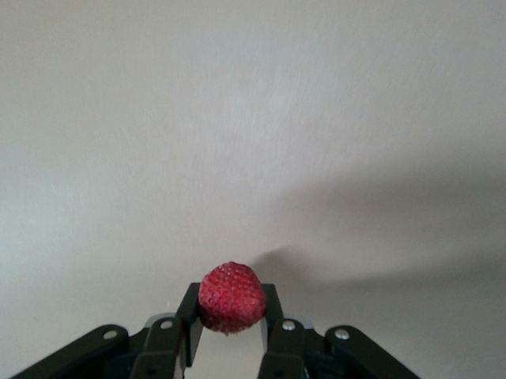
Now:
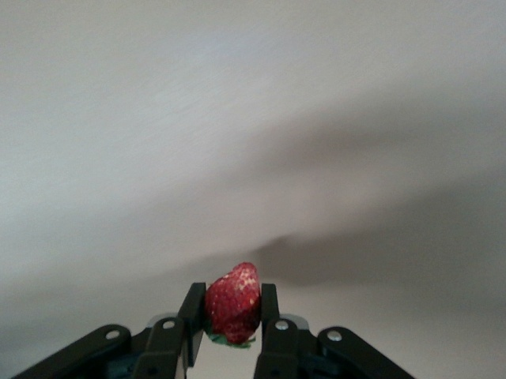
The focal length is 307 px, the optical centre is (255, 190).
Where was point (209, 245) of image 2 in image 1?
[442, 14]
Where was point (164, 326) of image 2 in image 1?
on the gripper
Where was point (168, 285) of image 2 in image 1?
[374, 89]
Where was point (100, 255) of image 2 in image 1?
[278, 62]
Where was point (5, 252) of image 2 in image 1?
[159, 83]
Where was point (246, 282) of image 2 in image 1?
moved
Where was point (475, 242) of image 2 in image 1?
out of view
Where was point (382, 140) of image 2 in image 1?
out of view
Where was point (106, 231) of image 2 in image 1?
[291, 25]
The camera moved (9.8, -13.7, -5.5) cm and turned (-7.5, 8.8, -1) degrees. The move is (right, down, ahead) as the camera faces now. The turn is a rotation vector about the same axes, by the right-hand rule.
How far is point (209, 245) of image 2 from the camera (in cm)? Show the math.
Same point in image 1: (442, 14)
Lens distortion: small
With the camera's turn undone = (442, 14) rotated by (7.5, -8.8, 1) degrees = (398, -24)
Disparity in y = -24 - 245 = -269 px
Pixels from centre = -24 - 190 = -214 px
Depth = (focal length * move down - pixels from centre * move ahead) / disparity = (307 * (-13.7) - (-214) * (-5.5)) / (-269) = (-4205.9 - 1177) / (-269) = -5382.9 / (-269) = 20.0 cm
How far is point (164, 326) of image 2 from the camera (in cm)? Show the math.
Same point in image 1: it moves with the camera, so can't triangulate
Depth by eye: about 11.6 cm
